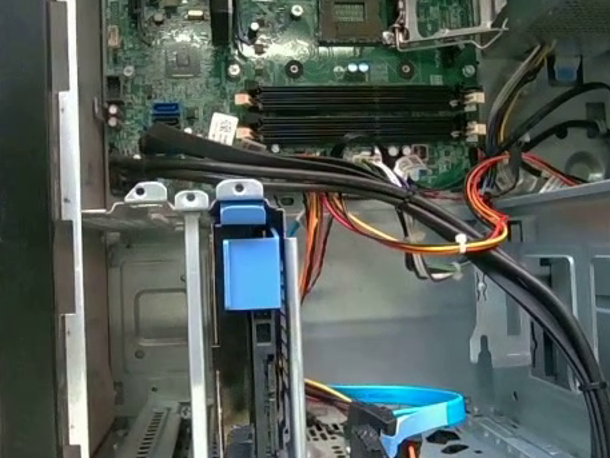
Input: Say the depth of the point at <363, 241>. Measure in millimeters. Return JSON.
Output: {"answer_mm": 365}
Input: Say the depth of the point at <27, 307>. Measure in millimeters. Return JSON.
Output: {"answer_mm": 166}
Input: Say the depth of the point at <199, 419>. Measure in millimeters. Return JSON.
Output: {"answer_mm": 193}
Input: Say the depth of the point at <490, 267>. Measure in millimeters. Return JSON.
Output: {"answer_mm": 274}
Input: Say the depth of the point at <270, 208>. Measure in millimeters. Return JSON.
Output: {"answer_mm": 202}
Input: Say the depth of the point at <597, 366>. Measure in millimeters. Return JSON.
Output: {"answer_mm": 237}
